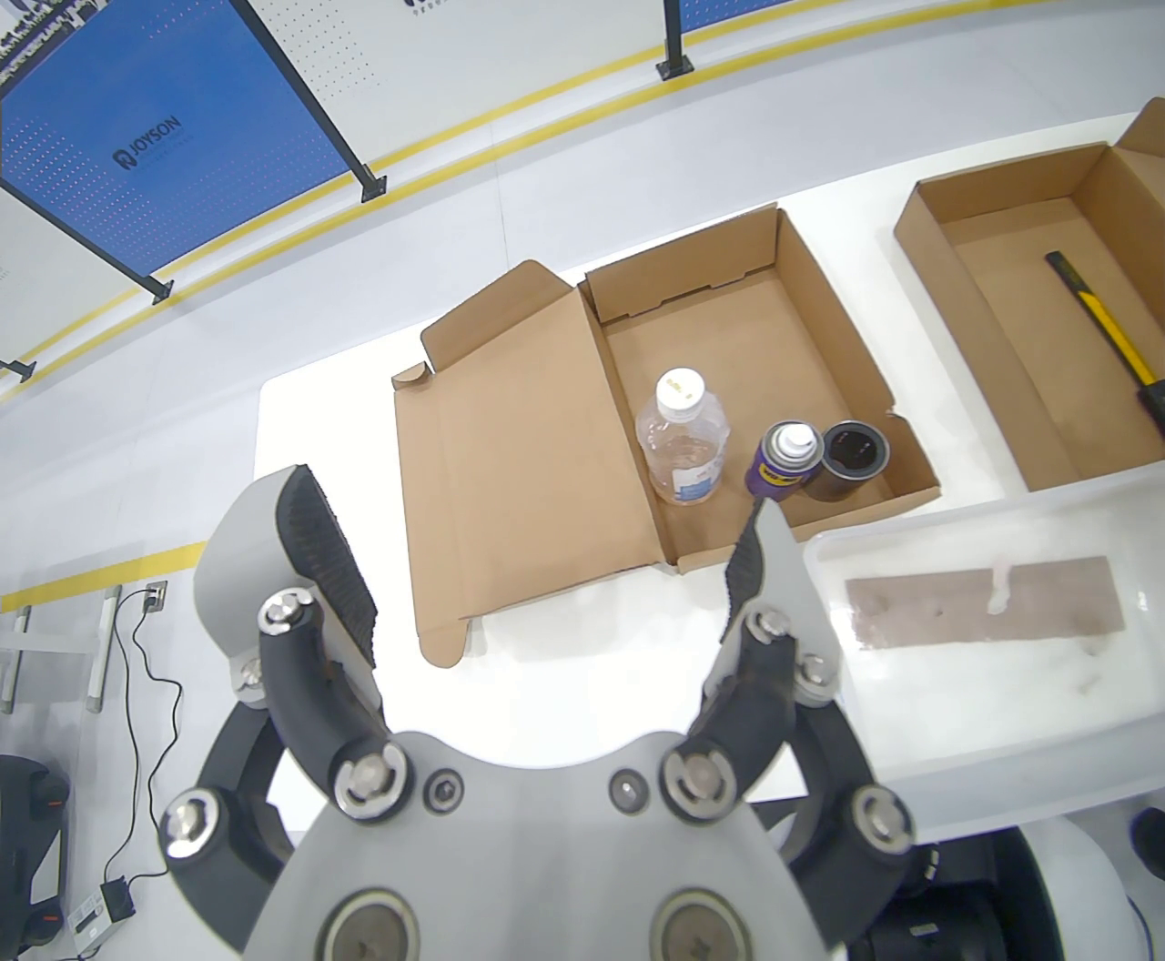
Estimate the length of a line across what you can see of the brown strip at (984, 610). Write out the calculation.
Real size ≈ 6.0 cm
Opposite edges: (981, 568), (987, 642)
Size in pixels = sqrt((987 - 981)^2 + (642 - 568)^2) = 74 px
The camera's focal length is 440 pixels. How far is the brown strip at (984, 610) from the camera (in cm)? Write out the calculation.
Depth = focal length * real size / size in pixels = 440 * 6.0 / 74 = 35.7 cm
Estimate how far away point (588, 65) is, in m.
1.782
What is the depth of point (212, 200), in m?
2.039
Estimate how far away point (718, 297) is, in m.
0.487
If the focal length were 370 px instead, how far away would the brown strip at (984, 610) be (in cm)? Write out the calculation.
Depth = focal length * real size / size in pixels = 370 * 6.0 / 74 = 30.0 cm
